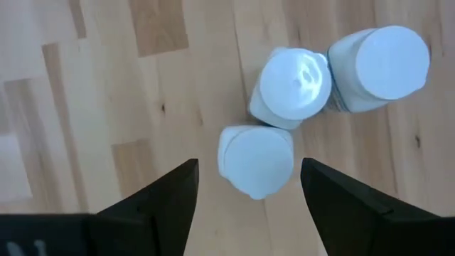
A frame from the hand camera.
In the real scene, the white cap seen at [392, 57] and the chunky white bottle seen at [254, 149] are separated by eighty-eight millimetres, point to point.
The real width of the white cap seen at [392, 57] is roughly thirty-nine millimetres.
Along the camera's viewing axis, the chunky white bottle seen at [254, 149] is one hundred twenty-four millimetres out.
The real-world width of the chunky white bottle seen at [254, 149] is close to forty-one millimetres.
